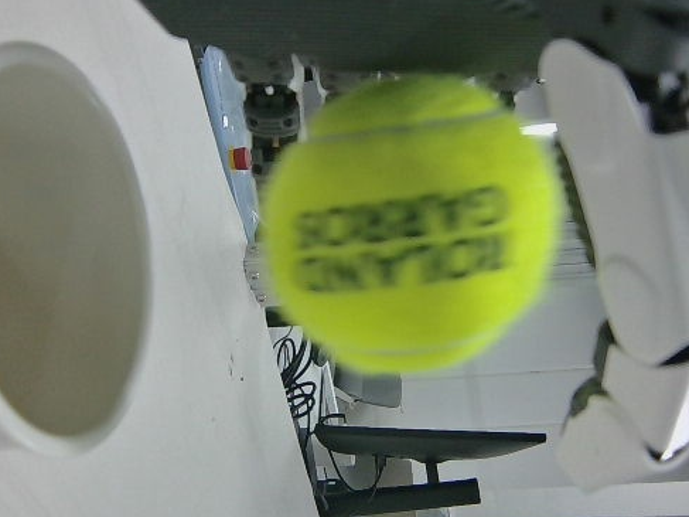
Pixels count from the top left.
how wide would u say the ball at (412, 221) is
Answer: Around 47 mm
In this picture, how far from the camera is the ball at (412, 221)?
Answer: Around 100 mm
